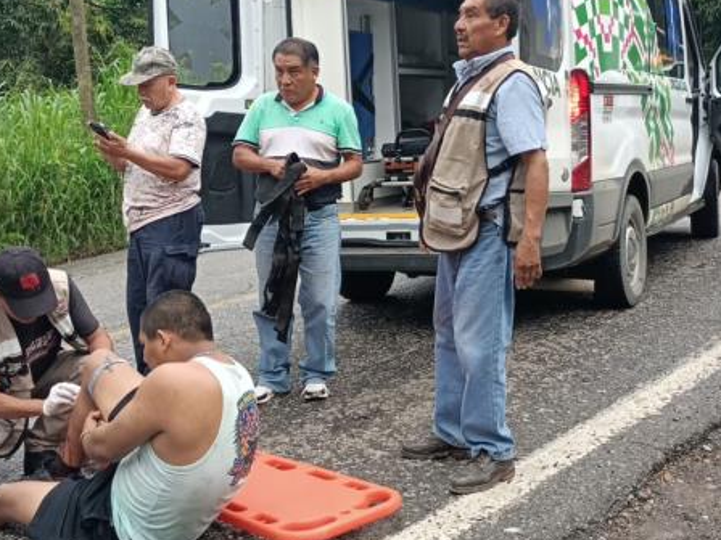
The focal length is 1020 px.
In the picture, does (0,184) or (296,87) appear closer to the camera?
(296,87)

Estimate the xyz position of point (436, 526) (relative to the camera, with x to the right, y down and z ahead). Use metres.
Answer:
(0.25, 0.85, 3.40)

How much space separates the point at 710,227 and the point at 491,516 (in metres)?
6.69

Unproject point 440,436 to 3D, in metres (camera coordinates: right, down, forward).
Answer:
(0.32, 0.67, 4.09)

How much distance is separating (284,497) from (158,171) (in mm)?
1663

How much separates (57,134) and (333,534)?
782cm

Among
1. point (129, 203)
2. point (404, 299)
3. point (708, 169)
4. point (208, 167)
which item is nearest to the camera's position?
point (129, 203)

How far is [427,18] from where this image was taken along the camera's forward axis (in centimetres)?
837

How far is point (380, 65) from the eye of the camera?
7763 mm

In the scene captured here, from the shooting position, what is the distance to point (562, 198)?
17.8 ft

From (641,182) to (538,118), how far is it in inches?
125

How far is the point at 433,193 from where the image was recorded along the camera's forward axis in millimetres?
3863

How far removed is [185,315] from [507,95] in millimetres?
1457

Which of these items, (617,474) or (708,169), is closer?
(617,474)

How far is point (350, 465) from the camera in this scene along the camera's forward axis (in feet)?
13.1

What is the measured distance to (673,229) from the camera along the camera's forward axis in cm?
1025

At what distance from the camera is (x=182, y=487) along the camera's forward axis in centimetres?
303

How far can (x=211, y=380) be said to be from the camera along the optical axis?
302 cm

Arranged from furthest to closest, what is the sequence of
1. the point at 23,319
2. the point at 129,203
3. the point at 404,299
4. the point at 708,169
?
the point at 708,169, the point at 404,299, the point at 129,203, the point at 23,319

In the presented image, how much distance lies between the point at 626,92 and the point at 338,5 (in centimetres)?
188

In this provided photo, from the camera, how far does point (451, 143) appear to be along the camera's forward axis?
12.6 feet

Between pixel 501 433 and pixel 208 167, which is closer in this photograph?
pixel 501 433

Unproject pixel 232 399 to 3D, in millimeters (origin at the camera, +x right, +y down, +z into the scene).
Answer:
(-385, 390, 3079)
